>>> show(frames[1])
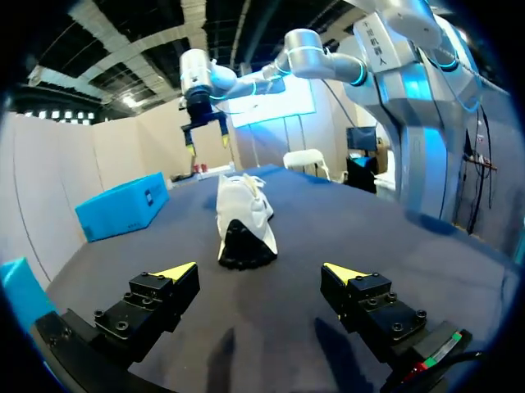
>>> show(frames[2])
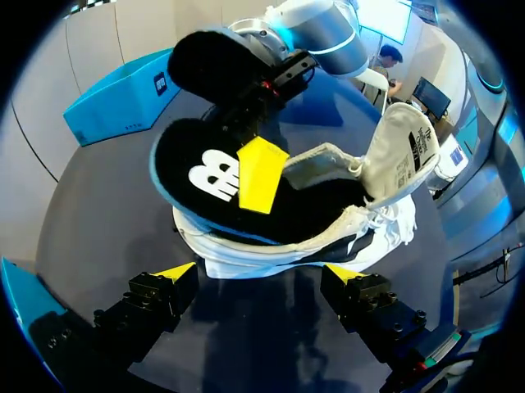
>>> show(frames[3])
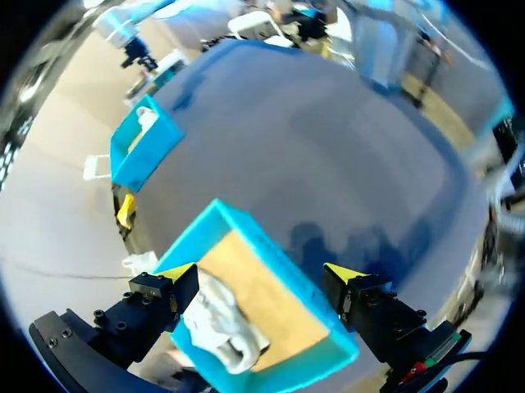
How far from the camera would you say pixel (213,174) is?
0.48 metres.
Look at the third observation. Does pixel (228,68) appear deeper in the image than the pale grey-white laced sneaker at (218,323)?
Yep.
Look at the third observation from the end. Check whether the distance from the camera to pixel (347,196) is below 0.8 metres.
Yep.
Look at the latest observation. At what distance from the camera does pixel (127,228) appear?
1.65 metres.
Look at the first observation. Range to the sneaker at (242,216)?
0.22 metres.
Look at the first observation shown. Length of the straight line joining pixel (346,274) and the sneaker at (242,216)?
0.16 metres.
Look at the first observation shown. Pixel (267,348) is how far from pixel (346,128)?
3.03 metres.
